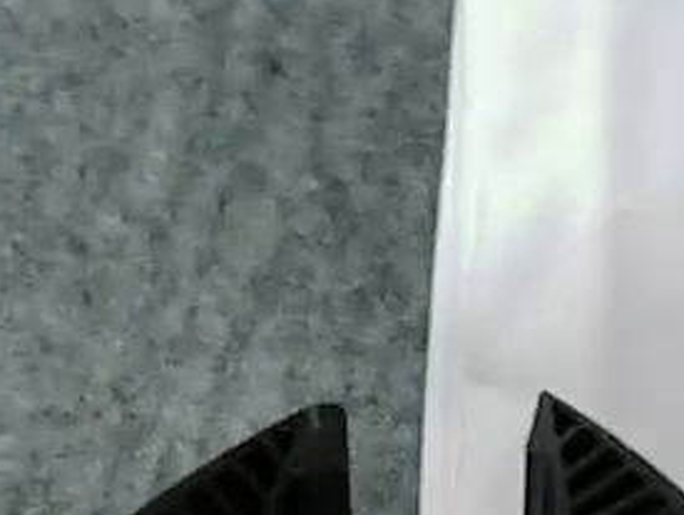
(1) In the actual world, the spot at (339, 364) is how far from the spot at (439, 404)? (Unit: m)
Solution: ~0.015 m
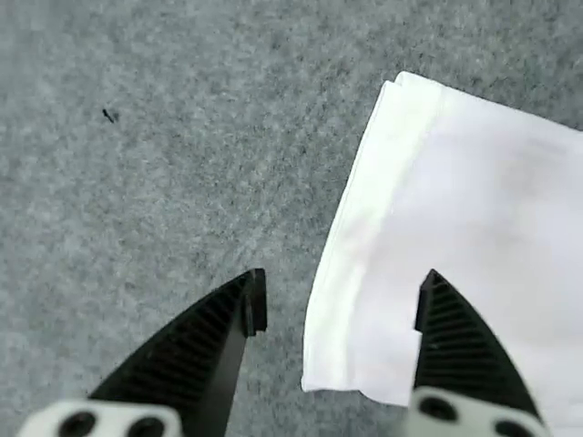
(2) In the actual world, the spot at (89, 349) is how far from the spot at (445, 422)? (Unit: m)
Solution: ~0.181 m
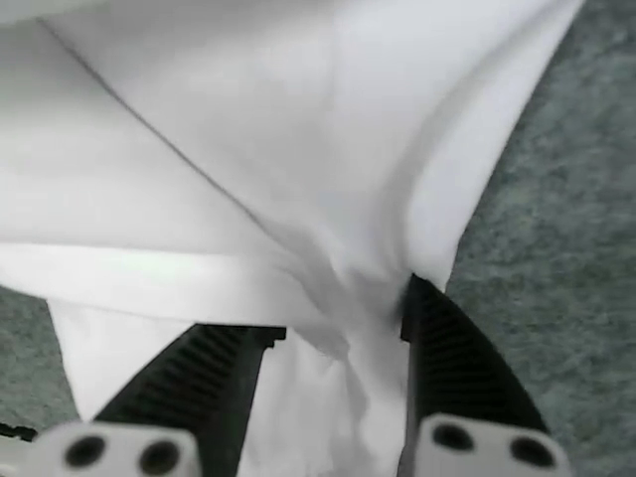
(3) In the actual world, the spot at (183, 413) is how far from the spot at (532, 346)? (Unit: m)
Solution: ~0.097 m
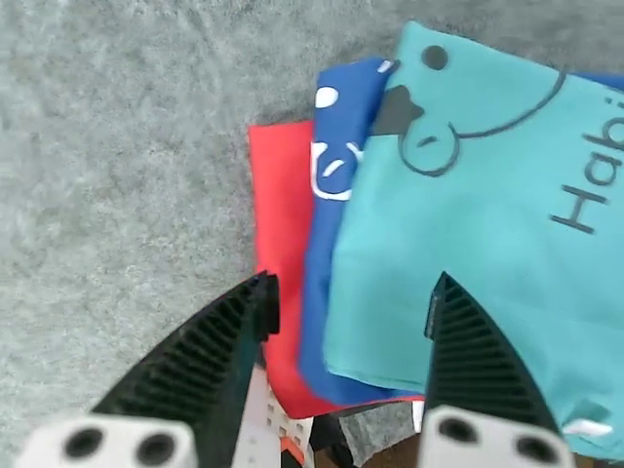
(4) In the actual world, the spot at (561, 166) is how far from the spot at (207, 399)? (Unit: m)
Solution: ~0.167 m
